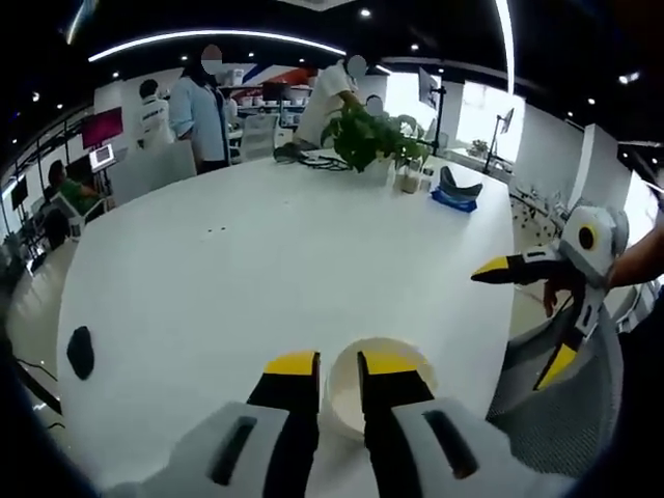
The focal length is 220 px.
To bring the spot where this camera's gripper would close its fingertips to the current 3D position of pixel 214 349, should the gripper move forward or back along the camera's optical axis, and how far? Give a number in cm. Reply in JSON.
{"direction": "forward", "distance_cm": 10.8}

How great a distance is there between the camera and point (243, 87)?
3.728m

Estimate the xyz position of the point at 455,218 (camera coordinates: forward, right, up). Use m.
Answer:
(0.622, 0.379, 0.098)

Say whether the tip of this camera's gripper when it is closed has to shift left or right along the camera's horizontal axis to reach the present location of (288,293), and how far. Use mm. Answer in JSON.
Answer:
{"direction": "left", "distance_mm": 71}

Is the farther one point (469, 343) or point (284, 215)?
point (284, 215)

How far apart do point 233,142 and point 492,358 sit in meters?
3.104

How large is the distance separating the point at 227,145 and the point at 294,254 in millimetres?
1294

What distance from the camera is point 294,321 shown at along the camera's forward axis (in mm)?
287

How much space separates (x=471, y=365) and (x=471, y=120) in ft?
18.822

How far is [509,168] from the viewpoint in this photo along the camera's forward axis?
2.322 m

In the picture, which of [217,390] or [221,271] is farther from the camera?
[221,271]

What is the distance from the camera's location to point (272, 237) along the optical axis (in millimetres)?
453

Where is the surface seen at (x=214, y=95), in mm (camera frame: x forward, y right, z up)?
(966, -765, 958)

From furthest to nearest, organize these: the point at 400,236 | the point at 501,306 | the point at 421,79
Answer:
the point at 421,79
the point at 400,236
the point at 501,306

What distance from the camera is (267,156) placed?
2.203 m

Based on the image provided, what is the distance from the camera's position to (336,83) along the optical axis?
114.9cm

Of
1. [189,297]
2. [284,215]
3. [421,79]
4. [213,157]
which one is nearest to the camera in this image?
[189,297]

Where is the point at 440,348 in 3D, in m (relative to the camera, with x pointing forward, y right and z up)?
(0.259, 0.144, -0.137)

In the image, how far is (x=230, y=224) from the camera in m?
0.484

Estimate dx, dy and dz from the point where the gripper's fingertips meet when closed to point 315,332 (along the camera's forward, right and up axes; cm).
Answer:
(15.1, -2.5, -5.9)

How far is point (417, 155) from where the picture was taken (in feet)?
2.283

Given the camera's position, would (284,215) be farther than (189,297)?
Yes

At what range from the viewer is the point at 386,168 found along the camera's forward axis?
2.576ft

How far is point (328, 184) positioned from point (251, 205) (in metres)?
0.298

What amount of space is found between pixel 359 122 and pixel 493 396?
0.763 m

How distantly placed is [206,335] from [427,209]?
0.669 metres

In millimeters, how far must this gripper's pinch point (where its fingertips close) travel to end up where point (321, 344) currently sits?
154
